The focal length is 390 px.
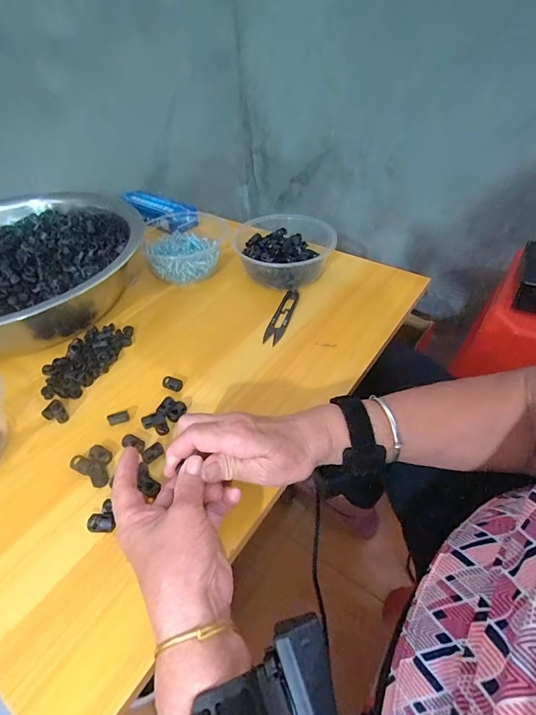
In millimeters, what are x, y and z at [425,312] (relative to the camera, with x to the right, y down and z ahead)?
(414, -119, 1036)

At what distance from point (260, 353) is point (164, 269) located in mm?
192

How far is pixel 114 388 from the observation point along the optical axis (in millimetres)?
426

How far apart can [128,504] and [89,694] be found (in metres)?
0.111

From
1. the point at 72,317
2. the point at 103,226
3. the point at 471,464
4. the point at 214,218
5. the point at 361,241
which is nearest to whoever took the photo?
the point at 471,464

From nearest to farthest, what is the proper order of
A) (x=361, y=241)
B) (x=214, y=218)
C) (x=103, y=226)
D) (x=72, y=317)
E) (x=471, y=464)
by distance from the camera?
1. (x=471, y=464)
2. (x=72, y=317)
3. (x=103, y=226)
4. (x=214, y=218)
5. (x=361, y=241)

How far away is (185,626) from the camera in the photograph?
8.65 inches

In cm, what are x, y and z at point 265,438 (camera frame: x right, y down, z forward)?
(-0.2, 6.0, 29.3)

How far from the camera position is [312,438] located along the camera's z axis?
1.006 feet

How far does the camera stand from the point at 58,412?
39.6cm

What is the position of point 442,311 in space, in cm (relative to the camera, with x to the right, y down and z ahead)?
(45.9, -12.2, 103.8)

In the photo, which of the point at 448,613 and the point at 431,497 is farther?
the point at 431,497

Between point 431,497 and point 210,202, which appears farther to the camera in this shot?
point 210,202

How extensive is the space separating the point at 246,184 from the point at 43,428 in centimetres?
91.0

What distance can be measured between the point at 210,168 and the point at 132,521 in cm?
101.0

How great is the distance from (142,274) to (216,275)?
0.113 metres

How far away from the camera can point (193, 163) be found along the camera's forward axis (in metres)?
1.051

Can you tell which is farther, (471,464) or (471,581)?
(471,464)

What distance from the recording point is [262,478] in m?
0.295

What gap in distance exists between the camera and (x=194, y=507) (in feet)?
0.871

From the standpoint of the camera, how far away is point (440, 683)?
0.229 m

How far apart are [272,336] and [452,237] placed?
700mm

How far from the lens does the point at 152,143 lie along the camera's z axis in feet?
3.278
